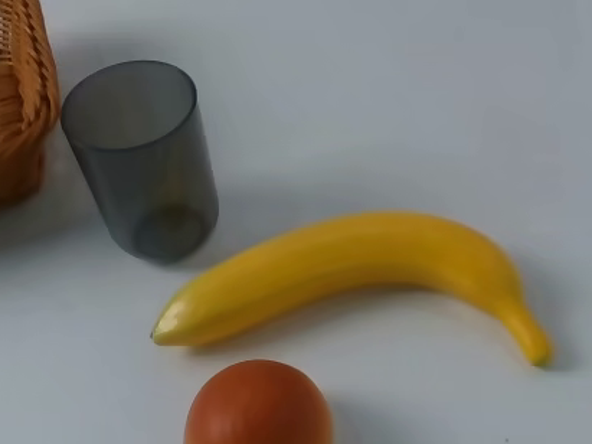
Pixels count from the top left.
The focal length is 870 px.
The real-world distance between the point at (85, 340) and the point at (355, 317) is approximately 5.6 in.
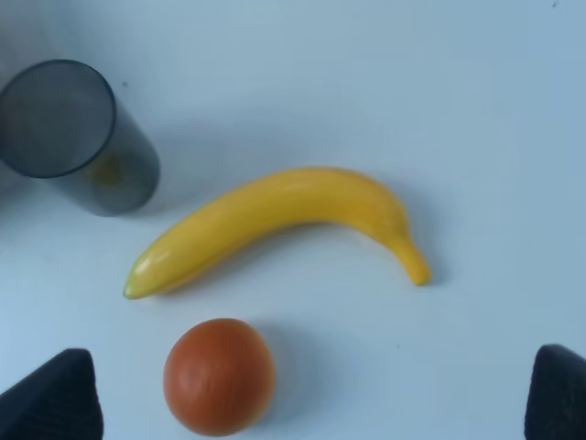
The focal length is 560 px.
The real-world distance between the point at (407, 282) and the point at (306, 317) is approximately 2.9 in.
